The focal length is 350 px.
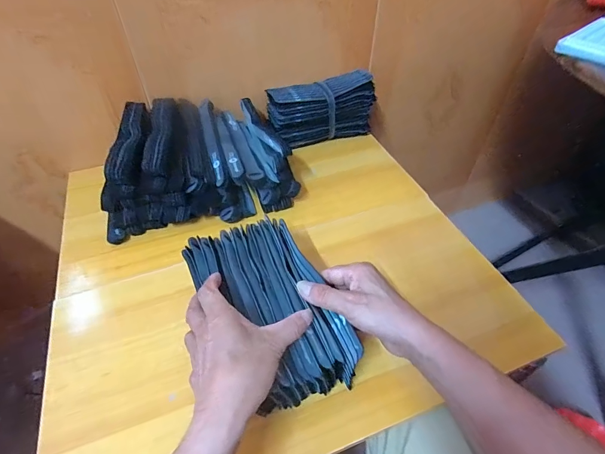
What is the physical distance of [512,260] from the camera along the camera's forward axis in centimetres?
125.3

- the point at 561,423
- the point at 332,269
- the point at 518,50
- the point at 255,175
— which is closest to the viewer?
the point at 561,423

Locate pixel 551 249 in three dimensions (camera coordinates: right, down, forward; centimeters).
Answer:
(80.8, 7.5, 113.9)

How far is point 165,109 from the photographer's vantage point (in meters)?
0.61

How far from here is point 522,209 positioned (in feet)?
3.77

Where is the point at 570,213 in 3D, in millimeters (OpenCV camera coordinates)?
(788, -40, 1033)

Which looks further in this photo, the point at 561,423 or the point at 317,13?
the point at 317,13

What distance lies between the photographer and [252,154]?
586mm

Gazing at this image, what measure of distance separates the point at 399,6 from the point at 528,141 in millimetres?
600

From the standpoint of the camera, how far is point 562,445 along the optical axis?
10.87 inches

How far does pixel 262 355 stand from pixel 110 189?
0.37 meters

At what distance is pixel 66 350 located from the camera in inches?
16.69

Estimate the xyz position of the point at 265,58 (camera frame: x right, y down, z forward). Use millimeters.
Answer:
(-74, -333, 695)

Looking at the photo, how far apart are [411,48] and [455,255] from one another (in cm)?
86.7

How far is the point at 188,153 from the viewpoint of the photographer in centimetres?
55.7

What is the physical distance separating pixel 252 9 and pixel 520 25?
0.71 metres

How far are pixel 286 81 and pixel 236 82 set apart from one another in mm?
106

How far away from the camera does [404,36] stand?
1.17 m

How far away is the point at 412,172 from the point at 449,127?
0.21m

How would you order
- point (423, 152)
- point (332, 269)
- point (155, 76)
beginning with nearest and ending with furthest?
point (332, 269)
point (155, 76)
point (423, 152)

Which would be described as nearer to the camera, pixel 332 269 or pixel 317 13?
pixel 332 269

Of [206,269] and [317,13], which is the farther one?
[317,13]

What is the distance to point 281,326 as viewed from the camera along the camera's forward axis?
1.092 ft
